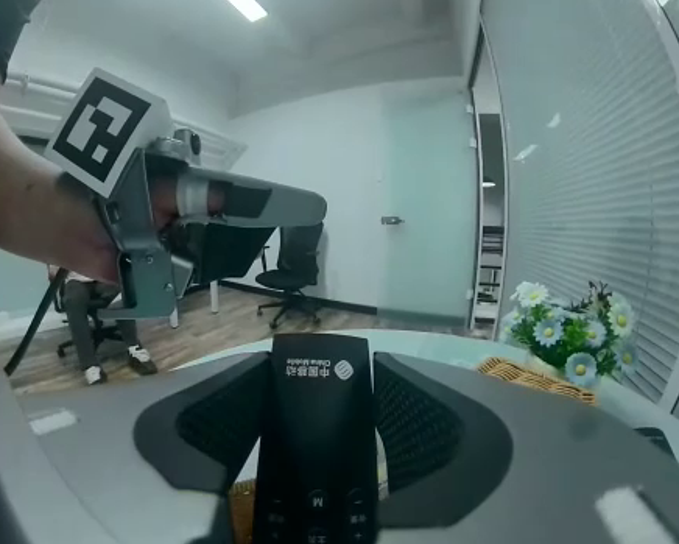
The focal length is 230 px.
Could you estimate how far the point at <352, 229> is from the camera?
Answer: 2.47 m.
What's the camera's distance to the point at <352, 321>?
Answer: 2.30 m.
Compute the depth of the point at <421, 120> in camera coordinates.
Answer: 1.97 m.
From the point at <186, 83>, how far is the point at <352, 229>?
Answer: 2.72 m.
